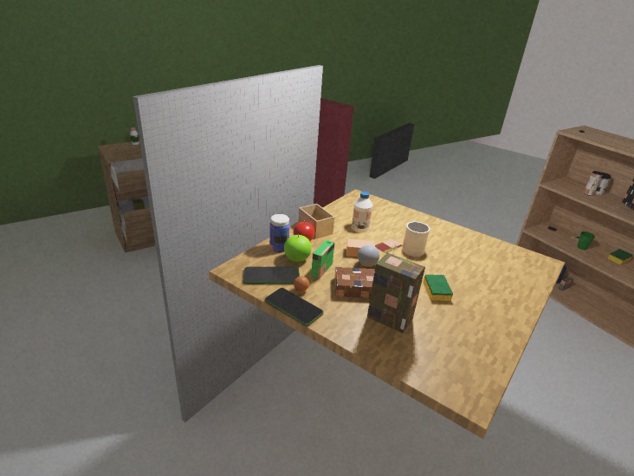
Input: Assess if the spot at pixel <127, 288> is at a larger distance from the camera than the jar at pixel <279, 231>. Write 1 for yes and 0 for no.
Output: 1
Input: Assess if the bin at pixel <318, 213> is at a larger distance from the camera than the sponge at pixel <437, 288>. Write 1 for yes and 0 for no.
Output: 1
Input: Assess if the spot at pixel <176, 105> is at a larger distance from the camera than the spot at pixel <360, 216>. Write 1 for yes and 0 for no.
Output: 0
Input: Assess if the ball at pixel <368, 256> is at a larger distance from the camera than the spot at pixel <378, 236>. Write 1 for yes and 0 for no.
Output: 0
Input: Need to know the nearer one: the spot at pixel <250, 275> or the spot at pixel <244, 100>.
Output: the spot at pixel <250, 275>
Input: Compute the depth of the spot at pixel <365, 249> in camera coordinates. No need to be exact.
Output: 1.3 metres
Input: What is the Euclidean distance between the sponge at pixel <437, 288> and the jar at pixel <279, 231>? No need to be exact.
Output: 0.5 metres
